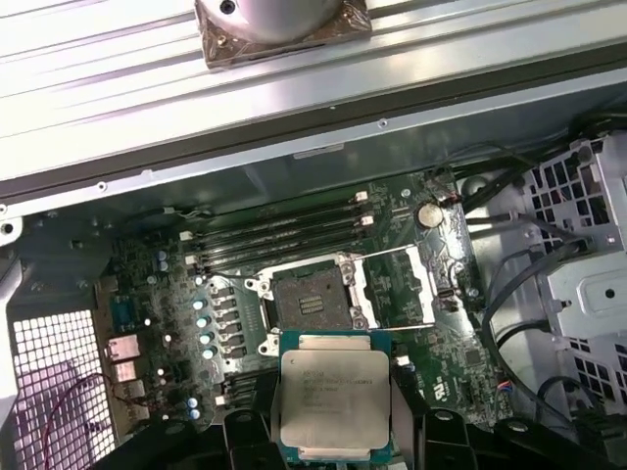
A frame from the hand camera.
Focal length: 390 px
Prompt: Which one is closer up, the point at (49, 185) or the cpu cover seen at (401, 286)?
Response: the point at (49, 185)

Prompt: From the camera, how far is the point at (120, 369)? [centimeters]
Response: 29.7 cm

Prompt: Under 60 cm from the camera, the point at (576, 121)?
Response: yep

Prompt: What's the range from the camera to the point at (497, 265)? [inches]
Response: 13.3 in

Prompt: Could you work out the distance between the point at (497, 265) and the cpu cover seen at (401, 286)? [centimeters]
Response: 8.9 cm

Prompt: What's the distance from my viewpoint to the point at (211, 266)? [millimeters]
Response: 328 mm

